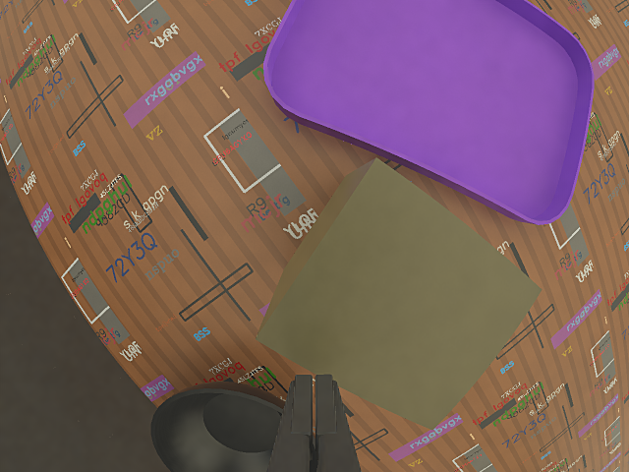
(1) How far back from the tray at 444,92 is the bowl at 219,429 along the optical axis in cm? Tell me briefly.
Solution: Roughly 3.0 centimetres farther from the camera.
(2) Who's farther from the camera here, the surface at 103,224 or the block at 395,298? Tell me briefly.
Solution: The farther one is the surface at 103,224.
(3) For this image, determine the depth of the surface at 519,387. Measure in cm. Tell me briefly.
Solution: I'd say 20.0 centimetres.
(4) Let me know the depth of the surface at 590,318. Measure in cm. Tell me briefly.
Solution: It's roughly 19.2 centimetres from the lens.
